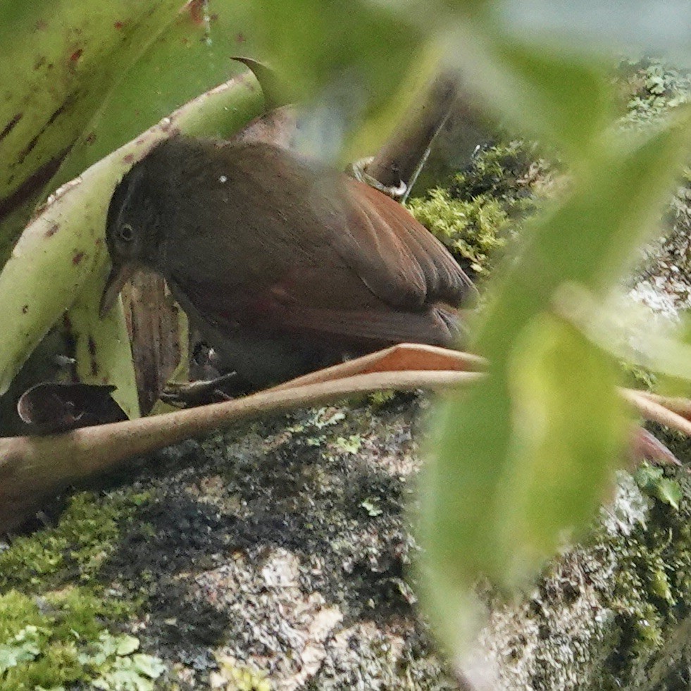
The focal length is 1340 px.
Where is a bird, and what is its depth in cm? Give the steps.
Position in the image: (281, 256)
Edge pixels: (112, 203), (458, 315)
Span in the image = sqrt((458 - 112)^2 + (315 - 203)^2) = 364 px
Physical span: about 9.3 cm
Depth = focal length * physical span / span in the image = 1340 * 9.3 / 364 = 34.2 cm
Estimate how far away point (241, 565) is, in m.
0.249
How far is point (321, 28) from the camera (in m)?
0.141
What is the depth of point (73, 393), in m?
0.267
